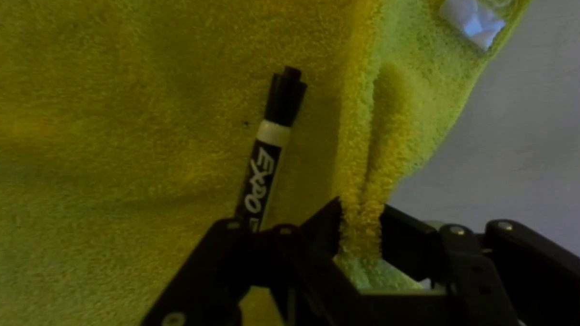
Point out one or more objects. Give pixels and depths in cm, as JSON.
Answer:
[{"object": "marker", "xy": [266, 162], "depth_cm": 17.1}]

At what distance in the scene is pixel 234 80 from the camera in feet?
0.607

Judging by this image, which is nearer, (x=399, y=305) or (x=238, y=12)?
(x=399, y=305)

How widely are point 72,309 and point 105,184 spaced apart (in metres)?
0.081

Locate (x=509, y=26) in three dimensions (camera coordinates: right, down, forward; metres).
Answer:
(0.115, -0.072, 0.186)

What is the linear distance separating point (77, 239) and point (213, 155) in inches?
3.57

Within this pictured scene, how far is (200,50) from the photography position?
18.1 centimetres

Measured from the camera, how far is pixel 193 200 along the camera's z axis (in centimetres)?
19.7

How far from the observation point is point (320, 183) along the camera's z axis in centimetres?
19.9

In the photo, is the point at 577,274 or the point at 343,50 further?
the point at 343,50

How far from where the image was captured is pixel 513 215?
0.702 feet

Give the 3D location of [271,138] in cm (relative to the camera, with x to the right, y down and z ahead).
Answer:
(-0.9, -1.2, 17.0)

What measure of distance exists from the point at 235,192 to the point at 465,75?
0.139 m

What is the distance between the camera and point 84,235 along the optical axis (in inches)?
7.76

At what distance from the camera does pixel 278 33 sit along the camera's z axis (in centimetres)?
18.2

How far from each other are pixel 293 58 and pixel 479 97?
106 mm

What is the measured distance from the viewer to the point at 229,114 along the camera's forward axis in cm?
18.8

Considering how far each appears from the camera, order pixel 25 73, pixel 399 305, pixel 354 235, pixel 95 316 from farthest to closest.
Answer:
pixel 95 316 → pixel 25 73 → pixel 354 235 → pixel 399 305
